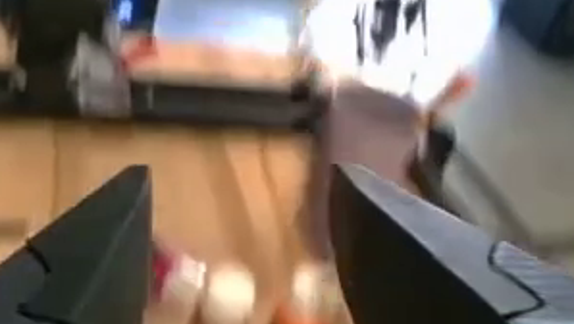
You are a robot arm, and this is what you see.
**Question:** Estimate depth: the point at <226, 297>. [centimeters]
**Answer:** About 34.9 cm.

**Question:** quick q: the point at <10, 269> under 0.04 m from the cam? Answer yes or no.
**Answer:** No.

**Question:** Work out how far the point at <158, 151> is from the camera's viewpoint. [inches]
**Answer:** About 23.2 in.

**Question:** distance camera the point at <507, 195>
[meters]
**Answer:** About 2.307 m.

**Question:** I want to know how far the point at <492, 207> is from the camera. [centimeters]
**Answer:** About 222.7 cm.

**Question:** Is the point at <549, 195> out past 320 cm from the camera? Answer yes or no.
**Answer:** No.

